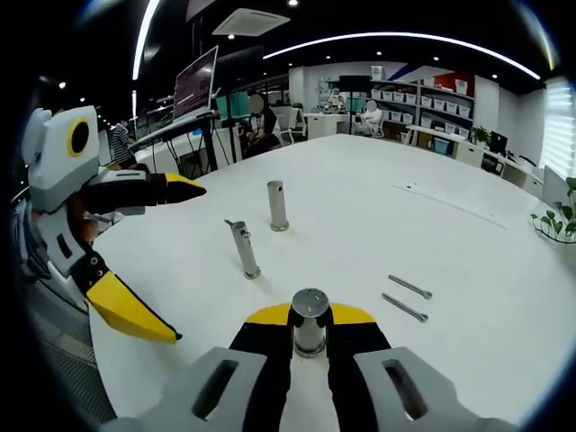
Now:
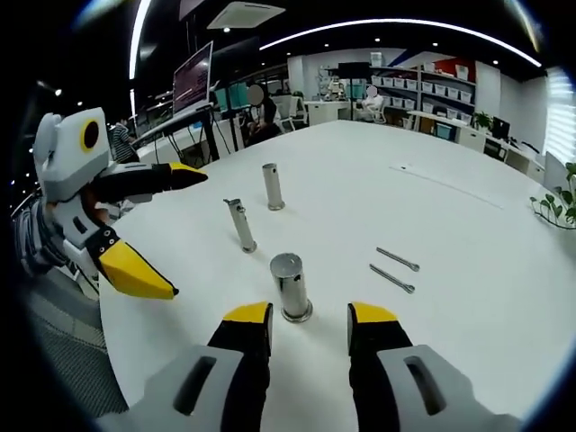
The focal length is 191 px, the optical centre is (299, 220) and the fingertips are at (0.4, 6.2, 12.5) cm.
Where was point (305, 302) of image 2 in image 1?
[321, 337]
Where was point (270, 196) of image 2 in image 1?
[274, 216]
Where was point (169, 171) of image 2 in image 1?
[164, 183]
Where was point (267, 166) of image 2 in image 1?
[273, 183]
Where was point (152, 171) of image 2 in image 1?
[145, 181]
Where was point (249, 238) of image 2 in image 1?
[253, 264]
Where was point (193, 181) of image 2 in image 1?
[190, 195]
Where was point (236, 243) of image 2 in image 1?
[237, 267]
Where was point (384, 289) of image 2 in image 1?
[397, 318]
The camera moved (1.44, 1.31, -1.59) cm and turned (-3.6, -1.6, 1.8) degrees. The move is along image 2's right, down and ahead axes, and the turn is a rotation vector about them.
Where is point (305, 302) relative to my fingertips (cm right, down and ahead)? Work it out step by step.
Match in image 1: (321, 337)
Lens distortion: too large to triangulate
Estimated depth ≈ 13.0 cm
Right of the camera ≈ 0.4 cm
Down from the camera ≈ 6.0 cm
Offset = (right, down, depth) - fingertips = (0.4, 6.0, 13.0) - (0.4, 6.2, 12.5) = (0.0, -0.2, 0.5) cm
Between the fingers? yes
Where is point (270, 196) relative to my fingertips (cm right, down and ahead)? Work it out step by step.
Match in image 1: (274, 216)
Lens distortion: small
Corrected for the turn = (274, 216) rotated by (3.6, 1.6, -1.8) degrees = (279, 205)
Shift in x = 279 - 270 = 9 px, too small to triangulate
Estimated depth ≈ 26.1 cm
Right of the camera = (x - centre x) · depth / focal length = (270 - 299) · 26.1 / 191 = -4.0 cm
Down from the camera = (y - centre y) · depth / focal length = (196 - 220) · 26.1 / 191 = -3.3 cm
Offset = (right, down, depth) - fingertips = (-4.0, -3.3, 26.1) - (0.4, 6.2, 12.5) = (-4.4, -9.5, 13.6) cm
Between the fingers? no
